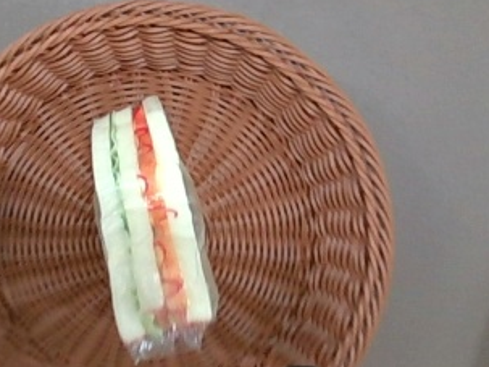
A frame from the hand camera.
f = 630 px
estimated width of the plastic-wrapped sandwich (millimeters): 53
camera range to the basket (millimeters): 422
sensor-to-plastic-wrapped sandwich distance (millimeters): 331
